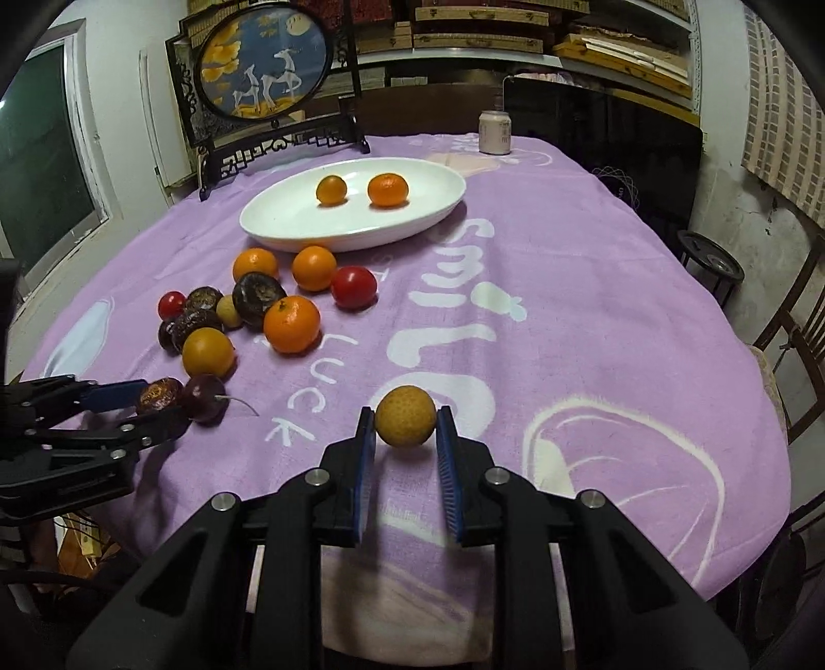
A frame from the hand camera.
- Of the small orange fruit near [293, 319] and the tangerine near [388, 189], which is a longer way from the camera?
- the tangerine
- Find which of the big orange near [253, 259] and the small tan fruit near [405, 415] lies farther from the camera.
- the big orange
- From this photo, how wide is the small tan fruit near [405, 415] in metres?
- around 0.022 metres
